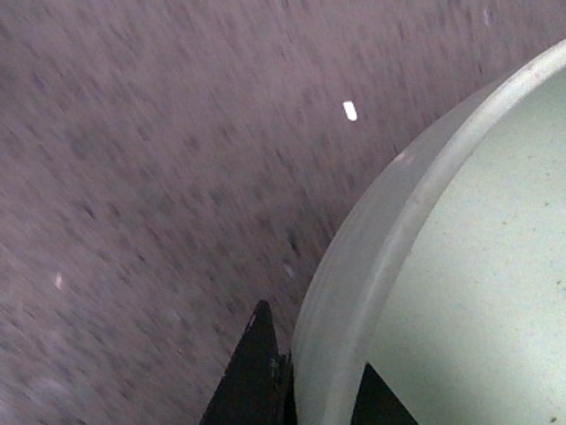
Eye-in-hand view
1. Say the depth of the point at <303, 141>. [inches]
6.8in
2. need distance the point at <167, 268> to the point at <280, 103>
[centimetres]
5.7cm
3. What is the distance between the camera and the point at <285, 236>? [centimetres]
16.6cm
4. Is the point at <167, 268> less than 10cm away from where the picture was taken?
nope
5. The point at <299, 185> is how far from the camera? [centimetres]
17.0cm
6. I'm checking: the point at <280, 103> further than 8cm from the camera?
yep
